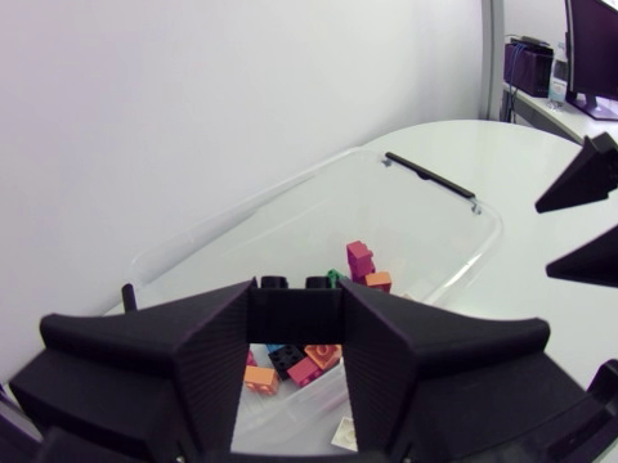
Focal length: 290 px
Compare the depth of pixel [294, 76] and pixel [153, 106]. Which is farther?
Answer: pixel [294, 76]
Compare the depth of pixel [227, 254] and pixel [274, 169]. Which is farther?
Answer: pixel [274, 169]
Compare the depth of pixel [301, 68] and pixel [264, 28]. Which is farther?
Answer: pixel [301, 68]
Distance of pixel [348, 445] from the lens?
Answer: 22.3 cm
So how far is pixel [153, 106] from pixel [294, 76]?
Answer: 26.6 cm
